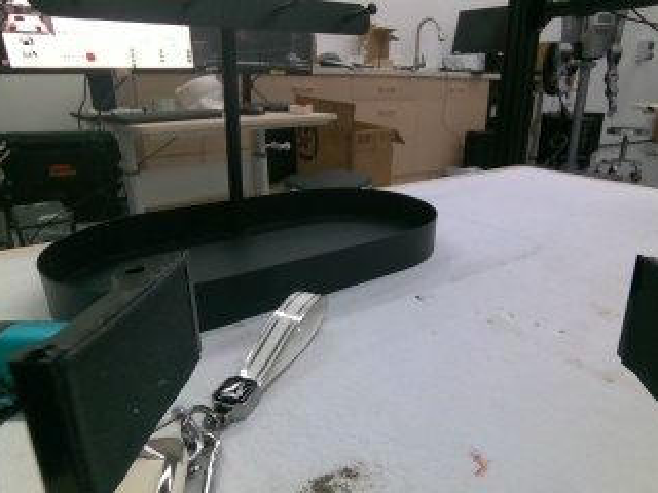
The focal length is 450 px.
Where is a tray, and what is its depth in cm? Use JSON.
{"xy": [237, 255], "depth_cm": 35.8}
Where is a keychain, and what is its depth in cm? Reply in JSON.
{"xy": [268, 360], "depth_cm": 22.0}
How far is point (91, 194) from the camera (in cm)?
239.9
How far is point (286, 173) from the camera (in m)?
2.463
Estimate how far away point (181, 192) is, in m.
1.877
